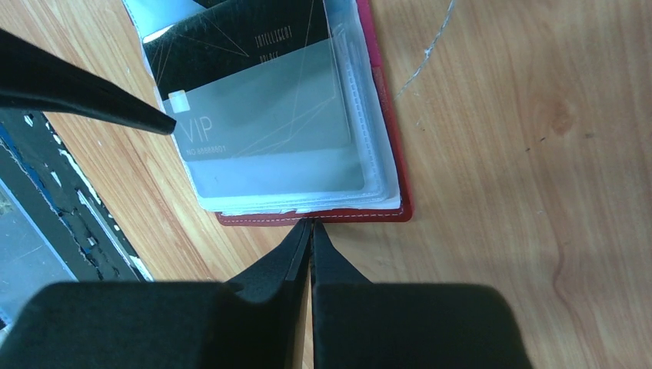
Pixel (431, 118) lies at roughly 10.9 cm from the camera.
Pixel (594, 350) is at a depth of 11.9 cm.
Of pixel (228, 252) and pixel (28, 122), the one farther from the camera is pixel (28, 122).
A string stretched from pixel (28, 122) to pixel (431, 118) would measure 26.8 cm.
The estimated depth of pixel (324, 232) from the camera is 12.3 cm.
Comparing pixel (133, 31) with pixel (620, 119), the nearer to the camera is pixel (620, 119).
